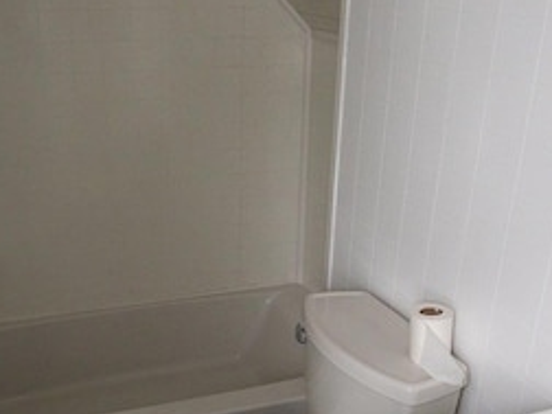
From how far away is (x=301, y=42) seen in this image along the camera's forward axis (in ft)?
8.76

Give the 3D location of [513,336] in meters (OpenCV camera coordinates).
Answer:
(0.43, 0.24, 1.28)

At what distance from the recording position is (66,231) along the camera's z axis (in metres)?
2.55

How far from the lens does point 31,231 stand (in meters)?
2.49

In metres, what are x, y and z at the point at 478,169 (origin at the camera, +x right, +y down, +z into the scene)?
(0.38, -0.07, 1.32)

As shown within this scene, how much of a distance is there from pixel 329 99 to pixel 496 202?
1.38m

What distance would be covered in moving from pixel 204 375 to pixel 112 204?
2.56 feet

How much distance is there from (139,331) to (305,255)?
0.77m

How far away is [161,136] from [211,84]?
279mm

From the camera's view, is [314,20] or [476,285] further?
[314,20]

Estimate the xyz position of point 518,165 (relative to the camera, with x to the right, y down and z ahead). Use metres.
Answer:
(0.42, -0.07, 1.23)

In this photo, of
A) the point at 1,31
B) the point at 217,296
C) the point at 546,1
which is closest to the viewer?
the point at 546,1

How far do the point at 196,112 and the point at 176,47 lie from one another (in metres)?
0.26

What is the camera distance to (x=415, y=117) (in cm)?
150

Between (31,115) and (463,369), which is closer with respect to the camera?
(463,369)

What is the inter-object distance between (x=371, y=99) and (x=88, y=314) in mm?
1520

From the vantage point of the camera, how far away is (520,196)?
123 cm

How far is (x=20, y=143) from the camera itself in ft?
7.81

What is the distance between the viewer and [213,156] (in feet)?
8.82

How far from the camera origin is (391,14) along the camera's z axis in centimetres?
154

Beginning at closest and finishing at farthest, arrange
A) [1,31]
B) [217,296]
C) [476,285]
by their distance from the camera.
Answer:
1. [476,285]
2. [1,31]
3. [217,296]

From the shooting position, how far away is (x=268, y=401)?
6.79 ft

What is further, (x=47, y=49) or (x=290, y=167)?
(x=290, y=167)
